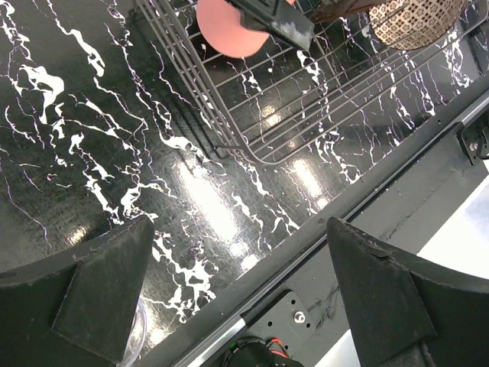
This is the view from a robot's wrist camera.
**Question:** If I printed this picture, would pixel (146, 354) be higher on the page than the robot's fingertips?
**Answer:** no

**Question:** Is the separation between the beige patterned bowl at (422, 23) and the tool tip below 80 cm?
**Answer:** yes

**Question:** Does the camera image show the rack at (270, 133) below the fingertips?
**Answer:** no

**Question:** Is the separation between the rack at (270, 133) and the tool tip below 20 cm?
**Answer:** no

